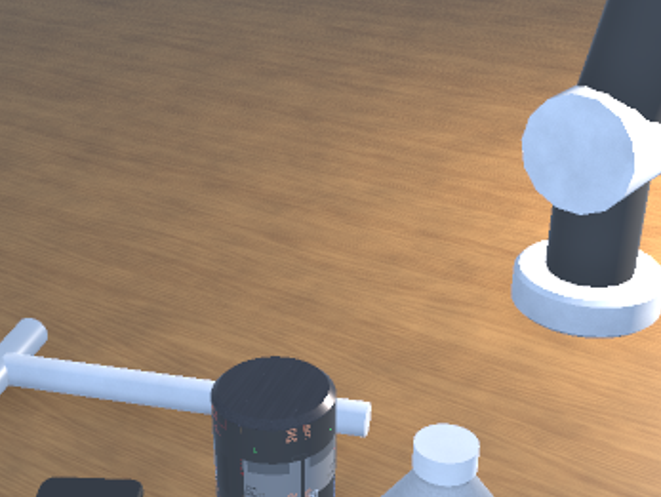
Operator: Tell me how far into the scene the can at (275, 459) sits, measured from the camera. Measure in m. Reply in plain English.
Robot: Relative to the camera, the can at (275, 459) sits at a depth of 0.602 m.
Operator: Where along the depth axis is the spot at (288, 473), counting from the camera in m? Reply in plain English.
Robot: Looking through the camera, the spot at (288, 473) is about 0.608 m away.
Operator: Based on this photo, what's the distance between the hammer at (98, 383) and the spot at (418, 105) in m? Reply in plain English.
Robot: Measured point to point, the hammer at (98, 383) and the spot at (418, 105) are 0.724 m apart.
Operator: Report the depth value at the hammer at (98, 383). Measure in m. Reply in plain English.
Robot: The depth of the hammer at (98, 383) is 0.785 m.
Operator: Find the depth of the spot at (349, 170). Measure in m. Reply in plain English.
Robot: The spot at (349, 170) has a depth from the camera of 1.200 m.
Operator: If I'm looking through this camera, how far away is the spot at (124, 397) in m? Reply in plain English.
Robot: The distance between the lens and the spot at (124, 397) is 0.784 m.
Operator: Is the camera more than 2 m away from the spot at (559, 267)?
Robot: No
